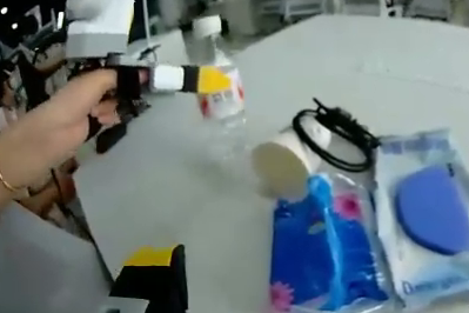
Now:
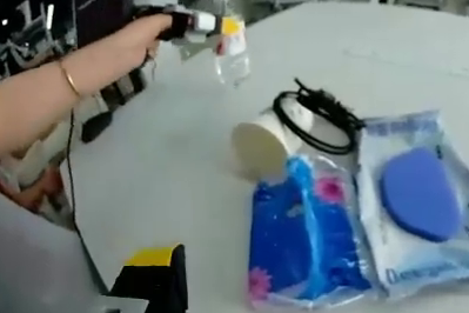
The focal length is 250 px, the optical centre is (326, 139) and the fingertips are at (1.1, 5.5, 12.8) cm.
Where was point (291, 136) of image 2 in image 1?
[310, 154]
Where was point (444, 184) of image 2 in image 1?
[456, 200]
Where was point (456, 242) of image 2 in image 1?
[467, 256]
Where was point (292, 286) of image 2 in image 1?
[313, 299]
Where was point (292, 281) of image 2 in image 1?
[313, 294]
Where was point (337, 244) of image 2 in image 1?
[356, 258]
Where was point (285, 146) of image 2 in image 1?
[305, 165]
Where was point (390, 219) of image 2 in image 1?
[405, 234]
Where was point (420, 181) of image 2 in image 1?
[433, 198]
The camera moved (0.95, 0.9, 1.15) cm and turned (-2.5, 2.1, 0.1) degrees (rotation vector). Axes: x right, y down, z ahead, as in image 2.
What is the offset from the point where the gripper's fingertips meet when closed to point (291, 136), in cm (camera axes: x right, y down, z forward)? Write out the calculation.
Same point in image 1: (310, 154)
Lens distortion: too large to triangulate
Estimated depth ≈ 24.5 cm
Right of the camera = (x - centre x) · depth / focal length = (291 - 326) · 24.5 / 250 = -3.4 cm
Down from the camera = (y - centre y) · depth / focal length = (136 - 139) · 24.5 / 250 = -0.3 cm
Offset = (right, down, depth) - fingertips = (-3.4, -0.3, 24.5) - (1.1, 5.5, 12.8) = (-4.5, -5.8, 11.7) cm
Between the fingers? no
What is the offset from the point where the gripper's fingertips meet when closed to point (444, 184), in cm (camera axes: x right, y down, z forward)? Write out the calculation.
Same point in image 1: (456, 200)
Lens distortion: too large to triangulate
Estimated depth ≈ 22.6 cm
Right of the camera ≈ 11.7 cm
Down from the camera ≈ 4.5 cm
Offset = (right, down, depth) - fingertips = (11.7, 4.5, 22.6) - (1.1, 5.5, 12.8) = (10.6, -1.0, 9.8) cm
Between the fingers? no
